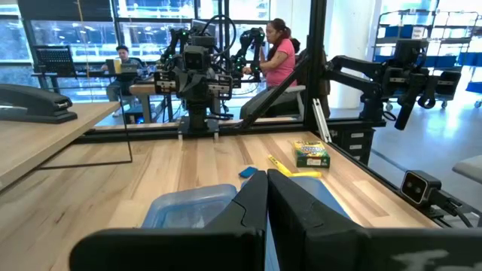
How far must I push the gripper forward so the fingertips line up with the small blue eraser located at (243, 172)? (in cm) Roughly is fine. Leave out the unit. 37
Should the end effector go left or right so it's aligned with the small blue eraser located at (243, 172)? left
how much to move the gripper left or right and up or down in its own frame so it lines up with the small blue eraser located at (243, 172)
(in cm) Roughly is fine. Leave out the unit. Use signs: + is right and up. (-1, -19)
